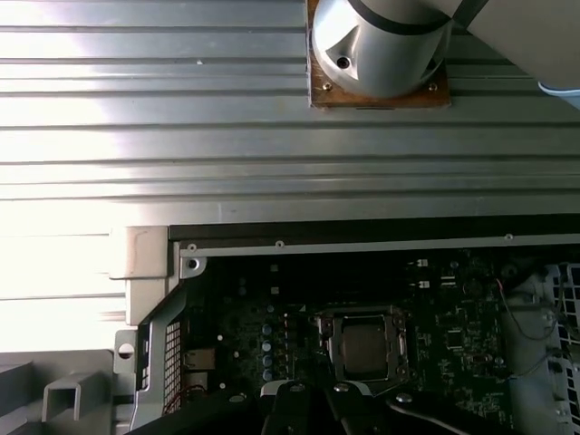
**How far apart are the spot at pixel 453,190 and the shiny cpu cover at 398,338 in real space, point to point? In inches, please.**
6.9 in.

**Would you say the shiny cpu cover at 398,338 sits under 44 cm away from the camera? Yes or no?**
Yes.

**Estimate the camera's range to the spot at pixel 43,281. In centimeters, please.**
36.5 cm.

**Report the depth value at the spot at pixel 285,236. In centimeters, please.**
20.7 cm.

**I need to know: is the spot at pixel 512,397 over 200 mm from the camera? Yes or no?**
Yes.

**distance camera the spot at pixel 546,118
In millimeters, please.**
418 mm.

